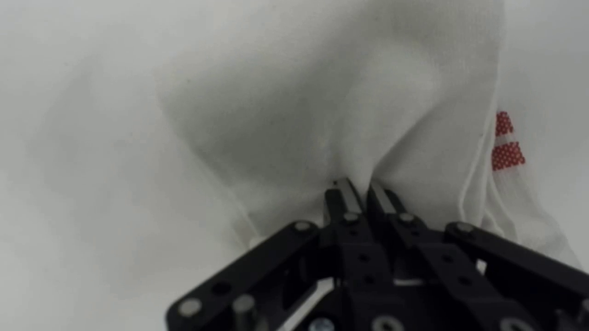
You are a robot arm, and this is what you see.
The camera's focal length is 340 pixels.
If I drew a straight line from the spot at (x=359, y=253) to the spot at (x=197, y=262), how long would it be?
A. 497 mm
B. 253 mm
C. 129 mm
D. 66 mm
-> C
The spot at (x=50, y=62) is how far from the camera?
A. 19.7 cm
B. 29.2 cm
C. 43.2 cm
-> A
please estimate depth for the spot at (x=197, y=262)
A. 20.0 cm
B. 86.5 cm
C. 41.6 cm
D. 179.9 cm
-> A
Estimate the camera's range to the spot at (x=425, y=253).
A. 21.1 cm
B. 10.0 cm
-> B
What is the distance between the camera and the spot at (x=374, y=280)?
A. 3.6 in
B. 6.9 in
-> A
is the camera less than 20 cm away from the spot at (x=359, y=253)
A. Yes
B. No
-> A
